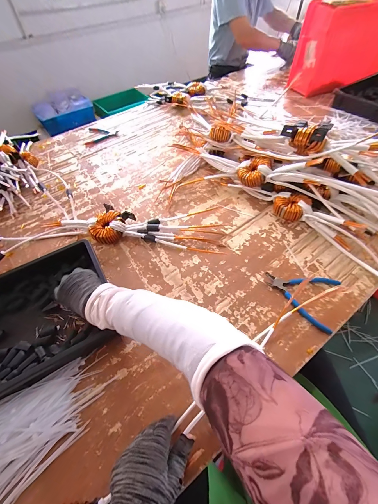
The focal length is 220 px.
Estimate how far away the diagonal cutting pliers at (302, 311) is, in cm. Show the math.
Edge pixels: (265, 272), (339, 285)
True size across the line of sight ≈ 15.9 cm
Size in the image = √((339 - 265)² + (285 - 272)²) = 75 px
Depth = focal length × true size / size in the image = 220 × 15.9 / 75 = 46.6 cm
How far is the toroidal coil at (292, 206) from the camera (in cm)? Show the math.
Edge pixels: (272, 208), (311, 208)
True size across the line of sight ≈ 10.2 cm
Size in the image = 311 - 272 = 39 px
Depth = focal length × true size / size in the image = 220 × 10.2 / 39 = 57.5 cm
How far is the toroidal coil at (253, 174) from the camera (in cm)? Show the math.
Edge pixels: (238, 168), (271, 168)
True size across the line of sight ≈ 9.2 cm
Size in the image = 271 - 238 = 33 px
Depth = focal length × true size / size in the image = 220 × 9.2 / 33 = 61.3 cm
